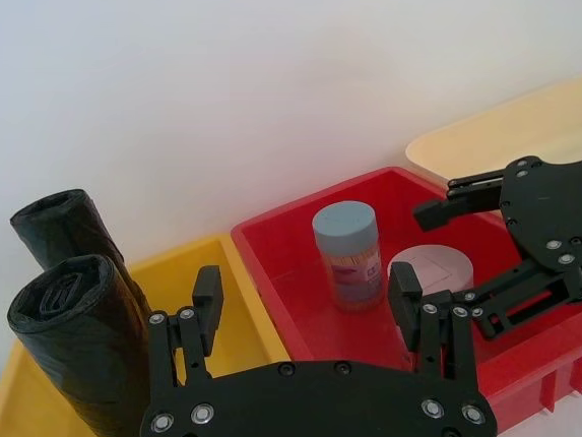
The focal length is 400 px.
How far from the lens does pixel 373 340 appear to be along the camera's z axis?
0.319m

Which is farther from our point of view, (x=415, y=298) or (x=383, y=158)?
(x=383, y=158)

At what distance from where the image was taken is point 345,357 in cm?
31.1

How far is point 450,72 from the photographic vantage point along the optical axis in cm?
44.3

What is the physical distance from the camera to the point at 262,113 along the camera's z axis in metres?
0.377

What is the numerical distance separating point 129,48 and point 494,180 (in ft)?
0.929

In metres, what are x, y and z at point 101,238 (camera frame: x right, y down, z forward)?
(-0.131, 0.014, 0.274)

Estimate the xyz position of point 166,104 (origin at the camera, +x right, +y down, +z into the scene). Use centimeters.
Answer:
(-10.7, -9.8, 34.4)

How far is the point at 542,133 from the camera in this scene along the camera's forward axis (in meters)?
0.497

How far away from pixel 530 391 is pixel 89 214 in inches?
11.34

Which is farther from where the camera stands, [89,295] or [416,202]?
[416,202]

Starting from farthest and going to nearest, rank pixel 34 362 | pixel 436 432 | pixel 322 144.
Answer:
pixel 322 144 > pixel 34 362 > pixel 436 432

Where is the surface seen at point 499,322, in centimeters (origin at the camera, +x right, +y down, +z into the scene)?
(8.9, 4.5, 16.9)

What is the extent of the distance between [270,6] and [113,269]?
0.891 ft

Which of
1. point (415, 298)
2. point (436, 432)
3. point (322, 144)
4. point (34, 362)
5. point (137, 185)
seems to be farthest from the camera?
point (322, 144)

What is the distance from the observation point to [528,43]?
18.10 inches

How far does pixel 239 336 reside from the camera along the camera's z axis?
359 mm

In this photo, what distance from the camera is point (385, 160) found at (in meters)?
0.453

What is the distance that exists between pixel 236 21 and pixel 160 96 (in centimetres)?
8.8

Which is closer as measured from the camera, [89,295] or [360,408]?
[360,408]

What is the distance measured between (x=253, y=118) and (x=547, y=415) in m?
0.315

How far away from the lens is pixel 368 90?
41.1 centimetres

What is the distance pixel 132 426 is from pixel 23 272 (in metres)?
0.254
